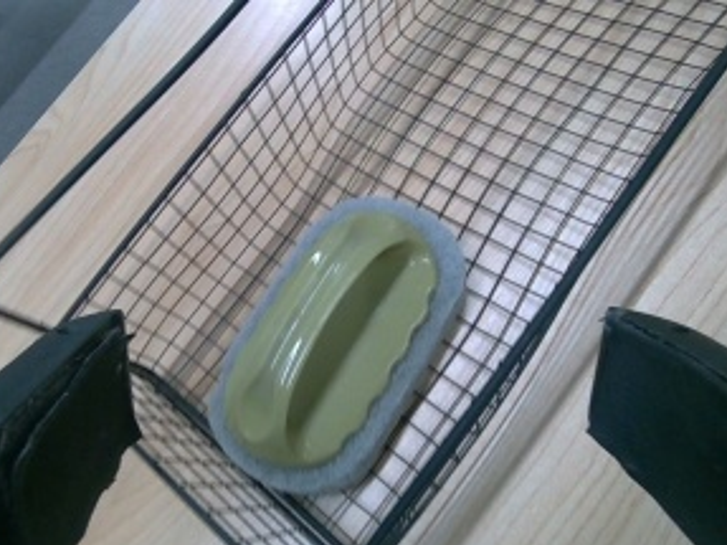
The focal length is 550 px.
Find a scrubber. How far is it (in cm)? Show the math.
Pixel: (335, 343)
Opposite edges: (256, 479), (421, 211)
Apparent span = sqrt((421 - 256)**2 + (479 - 211)**2) = 315 px
True span ~ 13.5 cm
Depth = focal length * true span / apparent span = 550 * 13.5 / 315 = 23.6 cm
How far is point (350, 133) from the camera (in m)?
0.296
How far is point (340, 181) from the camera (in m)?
0.288
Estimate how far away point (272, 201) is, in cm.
29.8
